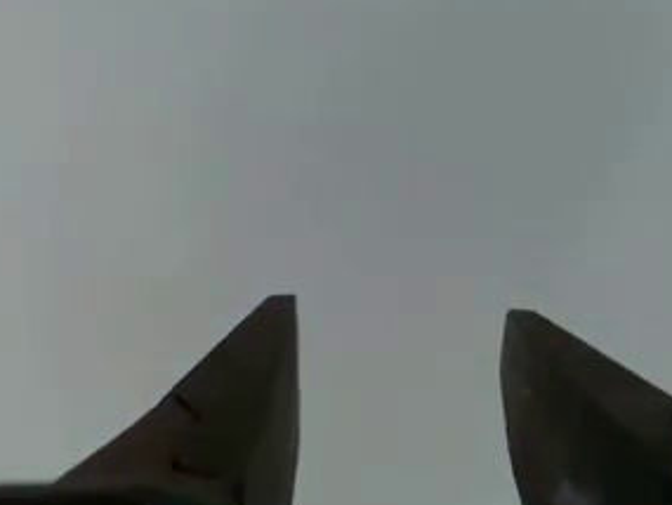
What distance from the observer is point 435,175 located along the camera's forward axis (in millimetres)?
181

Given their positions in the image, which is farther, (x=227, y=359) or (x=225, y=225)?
(x=225, y=225)

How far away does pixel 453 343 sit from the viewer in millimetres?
192

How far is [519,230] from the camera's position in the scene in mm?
180

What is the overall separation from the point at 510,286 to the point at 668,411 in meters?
0.108

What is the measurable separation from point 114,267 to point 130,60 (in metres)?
0.057

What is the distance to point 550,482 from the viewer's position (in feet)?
0.287

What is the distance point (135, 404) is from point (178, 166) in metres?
0.073

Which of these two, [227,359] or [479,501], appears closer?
[227,359]

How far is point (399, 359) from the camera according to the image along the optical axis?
19.7cm

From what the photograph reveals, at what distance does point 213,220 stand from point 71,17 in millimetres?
64

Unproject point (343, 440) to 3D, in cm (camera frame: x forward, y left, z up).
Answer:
(20.8, -0.2, -5.0)

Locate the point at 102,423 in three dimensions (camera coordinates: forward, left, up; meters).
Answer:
(0.226, 0.069, -0.050)

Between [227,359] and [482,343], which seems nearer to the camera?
[227,359]

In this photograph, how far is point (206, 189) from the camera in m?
0.197

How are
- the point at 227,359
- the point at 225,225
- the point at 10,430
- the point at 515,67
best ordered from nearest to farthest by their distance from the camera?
the point at 227,359 → the point at 515,67 → the point at 225,225 → the point at 10,430

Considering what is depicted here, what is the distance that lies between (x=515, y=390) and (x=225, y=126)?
0.117 m

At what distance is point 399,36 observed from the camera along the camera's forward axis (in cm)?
17.4

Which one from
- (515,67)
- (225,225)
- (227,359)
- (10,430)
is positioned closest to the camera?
(227,359)

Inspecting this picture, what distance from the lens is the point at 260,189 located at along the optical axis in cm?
19.3

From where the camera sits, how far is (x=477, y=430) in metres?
0.198

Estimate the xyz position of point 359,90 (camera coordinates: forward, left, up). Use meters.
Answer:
(0.180, -0.005, 0.038)

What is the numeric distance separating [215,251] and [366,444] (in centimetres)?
6.5
